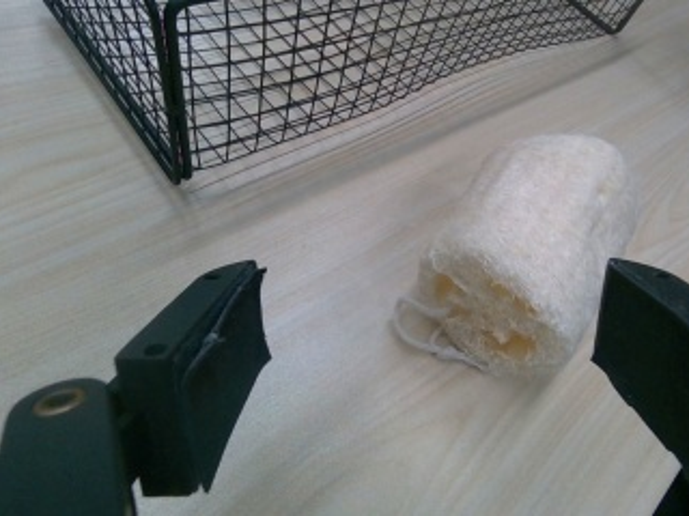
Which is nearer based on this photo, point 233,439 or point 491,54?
point 233,439

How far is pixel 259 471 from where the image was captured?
146 mm

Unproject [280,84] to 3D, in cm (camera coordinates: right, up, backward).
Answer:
(-3.1, 8.7, -23.6)

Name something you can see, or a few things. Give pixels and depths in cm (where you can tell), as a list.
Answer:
- basket (255, 65)
- loofah (530, 256): 13.7 cm

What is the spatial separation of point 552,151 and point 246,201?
0.402ft

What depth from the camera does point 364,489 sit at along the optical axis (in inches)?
5.83

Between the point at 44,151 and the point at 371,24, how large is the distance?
7.63 inches

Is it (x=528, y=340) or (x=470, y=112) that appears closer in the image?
(x=528, y=340)

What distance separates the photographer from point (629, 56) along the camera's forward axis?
1.139ft

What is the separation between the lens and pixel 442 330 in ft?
0.591

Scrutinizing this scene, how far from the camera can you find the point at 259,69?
0.801 ft

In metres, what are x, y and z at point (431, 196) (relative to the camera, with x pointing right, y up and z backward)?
(0.042, 0.030, -0.222)

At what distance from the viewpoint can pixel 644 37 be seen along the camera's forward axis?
373 millimetres

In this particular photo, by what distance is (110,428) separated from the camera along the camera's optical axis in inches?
2.32

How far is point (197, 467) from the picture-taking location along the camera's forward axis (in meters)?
0.070

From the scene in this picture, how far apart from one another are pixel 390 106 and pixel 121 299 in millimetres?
164

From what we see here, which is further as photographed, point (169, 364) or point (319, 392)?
point (319, 392)

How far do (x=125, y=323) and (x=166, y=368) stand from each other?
110mm
